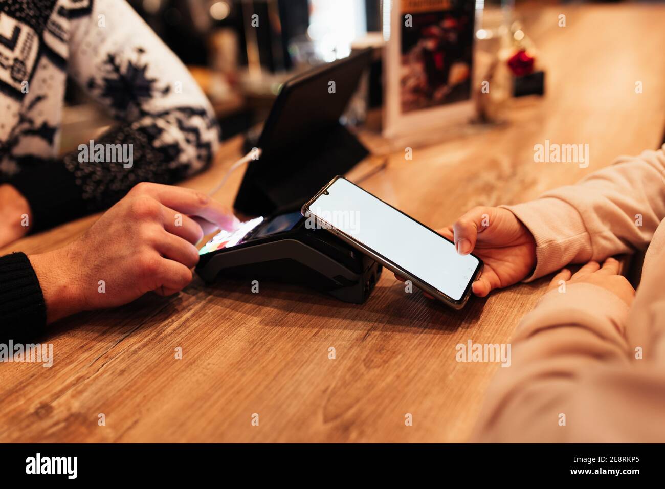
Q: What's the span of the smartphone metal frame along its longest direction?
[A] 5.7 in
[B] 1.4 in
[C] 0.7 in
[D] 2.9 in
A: A
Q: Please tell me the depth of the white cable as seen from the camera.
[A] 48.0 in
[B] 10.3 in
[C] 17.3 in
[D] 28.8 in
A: D
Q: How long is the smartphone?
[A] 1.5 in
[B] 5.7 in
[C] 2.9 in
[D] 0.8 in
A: B
